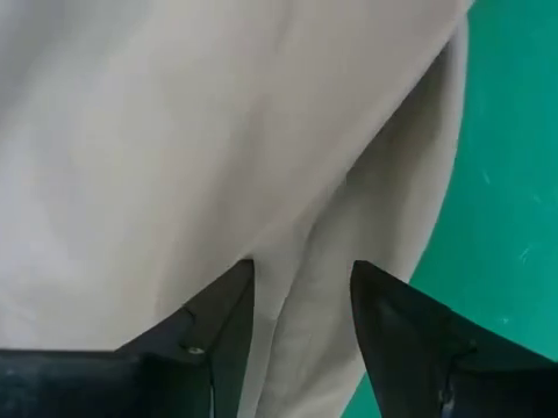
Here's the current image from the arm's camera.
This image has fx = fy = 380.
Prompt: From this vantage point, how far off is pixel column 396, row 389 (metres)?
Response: Around 0.074 metres.

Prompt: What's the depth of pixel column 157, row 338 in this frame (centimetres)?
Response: About 6.1 centimetres from the camera.

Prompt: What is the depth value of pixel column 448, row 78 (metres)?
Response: It's 0.125 metres away.

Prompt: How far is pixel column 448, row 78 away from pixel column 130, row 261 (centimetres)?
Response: Best guess: 13.4 centimetres.

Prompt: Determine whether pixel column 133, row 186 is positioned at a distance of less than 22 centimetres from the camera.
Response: yes

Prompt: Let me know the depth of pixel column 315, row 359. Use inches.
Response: Looks like 5.6 inches.

